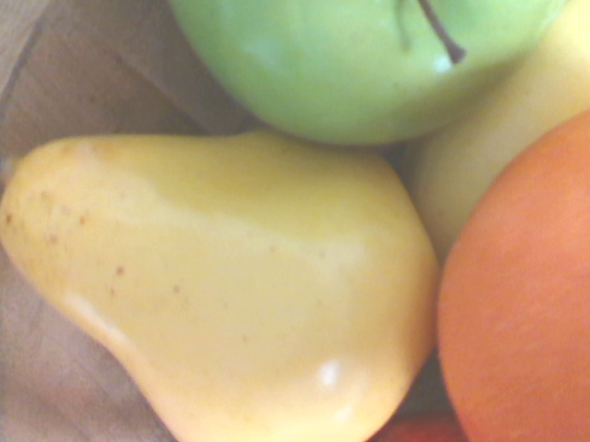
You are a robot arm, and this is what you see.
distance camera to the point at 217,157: 13.8 centimetres
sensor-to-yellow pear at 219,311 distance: 12.8 centimetres
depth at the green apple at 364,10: 11.2 centimetres
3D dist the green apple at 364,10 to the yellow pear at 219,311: 5.6 centimetres
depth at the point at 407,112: 12.5 centimetres
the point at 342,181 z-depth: 13.5 centimetres
